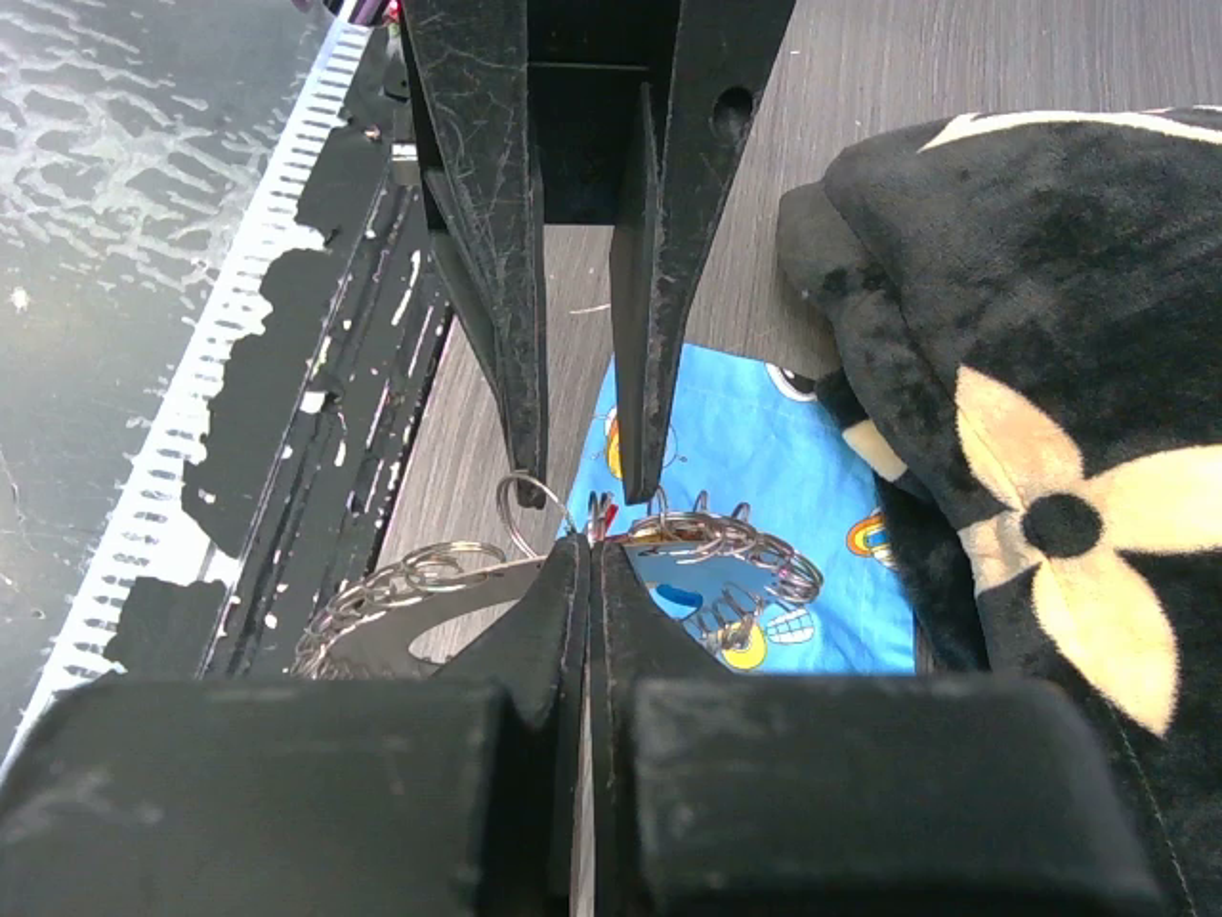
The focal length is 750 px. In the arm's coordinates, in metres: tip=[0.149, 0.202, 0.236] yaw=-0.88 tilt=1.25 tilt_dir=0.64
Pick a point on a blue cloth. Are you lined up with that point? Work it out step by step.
Blue cloth: at (753, 440)
Going straight down, the gripper lands at: (532, 675)
Offset right in the image: about 0.115 m
Offset up in the image: about 0.123 m
Image right, in the arm's axes = (cos(yaw), sin(yaw)) = (cos(-0.88), sin(-0.88)) = (0.637, -0.771)
Image up, in the arm's axes = (-sin(yaw), cos(yaw)) = (0.771, 0.637)
Move = offset right * image right + offset up * image up = 0.115 * (0.637, -0.771) + 0.123 * (0.771, 0.637) = (0.168, -0.010) m
Goal = tip + move = (0.149, 0.202) + (0.168, -0.010) = (0.317, 0.192) m
Length of the move = sqrt(0.168^2 + (-0.010)^2) = 0.168 m
Lined up (within 0.02 m)? 0.168 >= 0.02, so no
